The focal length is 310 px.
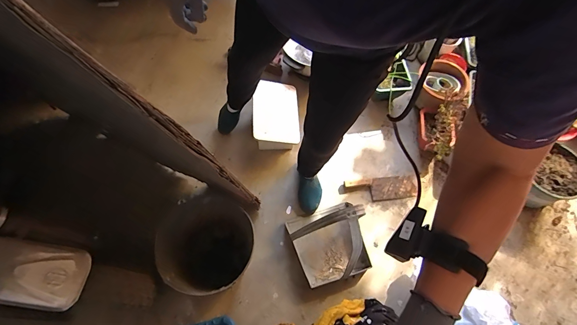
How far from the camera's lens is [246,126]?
55.86 inches

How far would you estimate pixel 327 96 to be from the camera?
0.76m

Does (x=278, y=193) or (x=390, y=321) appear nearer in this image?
(x=390, y=321)

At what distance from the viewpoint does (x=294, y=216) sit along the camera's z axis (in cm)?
123.2

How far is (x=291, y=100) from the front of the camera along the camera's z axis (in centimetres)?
138.6

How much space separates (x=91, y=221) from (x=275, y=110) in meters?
0.81

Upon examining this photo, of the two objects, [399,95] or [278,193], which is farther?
[399,95]

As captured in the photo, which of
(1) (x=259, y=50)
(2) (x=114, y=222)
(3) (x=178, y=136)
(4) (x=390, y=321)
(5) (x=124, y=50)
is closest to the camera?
(3) (x=178, y=136)

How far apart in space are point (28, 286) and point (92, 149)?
0.85m

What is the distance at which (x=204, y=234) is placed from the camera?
1.15m

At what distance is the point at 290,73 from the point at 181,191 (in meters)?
0.76

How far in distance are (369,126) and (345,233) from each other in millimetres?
526

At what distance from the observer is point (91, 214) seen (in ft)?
3.63

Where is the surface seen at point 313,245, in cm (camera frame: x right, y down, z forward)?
(9.4, 31.3, 117.0)

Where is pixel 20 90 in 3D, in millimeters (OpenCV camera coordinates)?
(-998, -267, 1151)

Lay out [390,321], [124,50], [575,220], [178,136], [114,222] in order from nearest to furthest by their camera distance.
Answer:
[178,136] → [390,321] → [114,222] → [575,220] → [124,50]

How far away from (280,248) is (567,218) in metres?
1.21

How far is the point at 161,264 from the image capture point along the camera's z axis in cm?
89.7

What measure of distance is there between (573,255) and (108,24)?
8.138 ft

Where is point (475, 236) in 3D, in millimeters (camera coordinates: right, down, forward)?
(202, 79, 334)

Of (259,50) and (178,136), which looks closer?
(178,136)

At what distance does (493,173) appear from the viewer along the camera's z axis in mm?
362

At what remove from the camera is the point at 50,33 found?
41.5 centimetres
